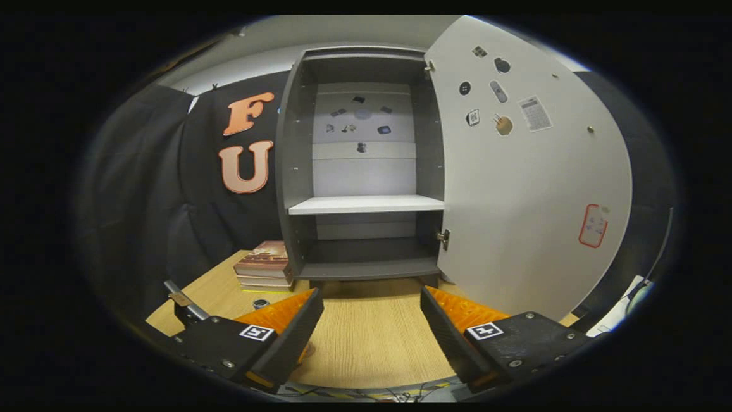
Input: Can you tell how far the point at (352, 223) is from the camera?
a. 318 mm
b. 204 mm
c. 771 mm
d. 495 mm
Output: c. 771 mm
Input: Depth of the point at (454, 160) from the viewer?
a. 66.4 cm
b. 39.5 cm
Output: b. 39.5 cm
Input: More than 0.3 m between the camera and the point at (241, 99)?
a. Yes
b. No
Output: a. Yes
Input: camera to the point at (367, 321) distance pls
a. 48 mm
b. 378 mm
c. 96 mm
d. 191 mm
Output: b. 378 mm
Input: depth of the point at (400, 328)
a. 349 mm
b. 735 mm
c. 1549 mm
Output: a. 349 mm
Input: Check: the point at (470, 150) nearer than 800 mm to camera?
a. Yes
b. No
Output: a. Yes
